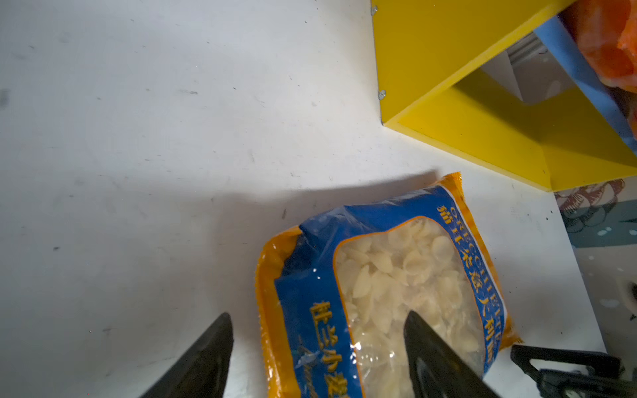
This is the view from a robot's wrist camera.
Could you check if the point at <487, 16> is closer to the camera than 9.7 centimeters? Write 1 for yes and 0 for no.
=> 0
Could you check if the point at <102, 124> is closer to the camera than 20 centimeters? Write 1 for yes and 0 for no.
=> 1
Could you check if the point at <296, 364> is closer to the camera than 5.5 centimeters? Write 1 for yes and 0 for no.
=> 0
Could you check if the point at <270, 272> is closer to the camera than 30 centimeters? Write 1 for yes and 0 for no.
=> 1
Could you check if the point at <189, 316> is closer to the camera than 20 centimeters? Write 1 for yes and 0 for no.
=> 1
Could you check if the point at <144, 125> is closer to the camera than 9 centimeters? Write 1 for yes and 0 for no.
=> 0
